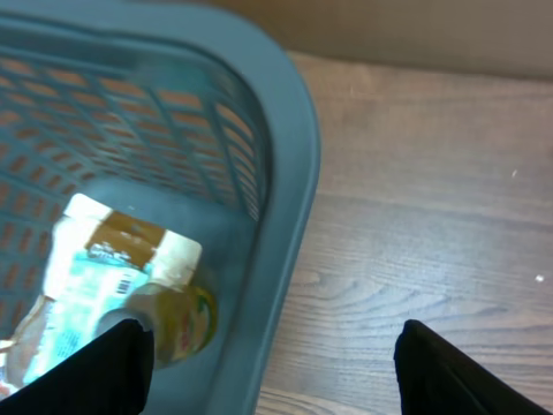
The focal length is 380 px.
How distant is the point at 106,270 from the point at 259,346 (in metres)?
0.285

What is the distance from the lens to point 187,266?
387mm

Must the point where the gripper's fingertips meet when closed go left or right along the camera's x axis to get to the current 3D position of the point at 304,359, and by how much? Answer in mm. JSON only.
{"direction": "right", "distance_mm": 34}

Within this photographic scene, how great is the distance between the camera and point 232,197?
1.190 ft

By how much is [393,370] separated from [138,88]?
1.137ft

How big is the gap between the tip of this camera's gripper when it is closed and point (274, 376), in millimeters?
323

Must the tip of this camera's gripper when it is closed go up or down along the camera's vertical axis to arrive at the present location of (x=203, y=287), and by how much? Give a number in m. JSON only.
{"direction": "down", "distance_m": 0.049}

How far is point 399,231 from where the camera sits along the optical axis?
408 mm

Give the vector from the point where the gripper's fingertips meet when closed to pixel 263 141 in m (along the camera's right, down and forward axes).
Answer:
(0.000, -0.060, 0.053)

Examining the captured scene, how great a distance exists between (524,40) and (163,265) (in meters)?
0.436

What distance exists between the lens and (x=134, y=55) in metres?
0.174

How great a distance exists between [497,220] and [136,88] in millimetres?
376

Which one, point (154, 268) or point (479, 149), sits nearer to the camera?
point (154, 268)

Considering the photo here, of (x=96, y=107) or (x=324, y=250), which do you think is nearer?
(x=96, y=107)

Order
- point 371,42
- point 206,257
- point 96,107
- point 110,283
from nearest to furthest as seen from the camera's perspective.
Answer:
point 96,107 → point 110,283 → point 206,257 → point 371,42

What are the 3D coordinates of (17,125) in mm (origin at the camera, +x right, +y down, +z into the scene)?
(-216, -69, 301)

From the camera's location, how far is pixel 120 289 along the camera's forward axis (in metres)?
0.353

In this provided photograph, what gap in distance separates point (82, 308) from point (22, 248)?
0.095m

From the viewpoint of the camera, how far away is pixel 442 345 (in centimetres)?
7.9

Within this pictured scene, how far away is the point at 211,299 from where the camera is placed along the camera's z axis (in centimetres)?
37.6

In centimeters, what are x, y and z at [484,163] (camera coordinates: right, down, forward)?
(22.7, -4.8, 41.6)

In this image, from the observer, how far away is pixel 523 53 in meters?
0.405

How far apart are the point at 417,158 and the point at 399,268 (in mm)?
124

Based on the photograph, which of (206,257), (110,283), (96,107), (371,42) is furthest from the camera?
(371,42)

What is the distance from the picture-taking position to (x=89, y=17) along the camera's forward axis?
163 millimetres

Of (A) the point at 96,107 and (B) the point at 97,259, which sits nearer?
(A) the point at 96,107

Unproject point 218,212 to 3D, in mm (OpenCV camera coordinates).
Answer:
(-62, 6, 397)
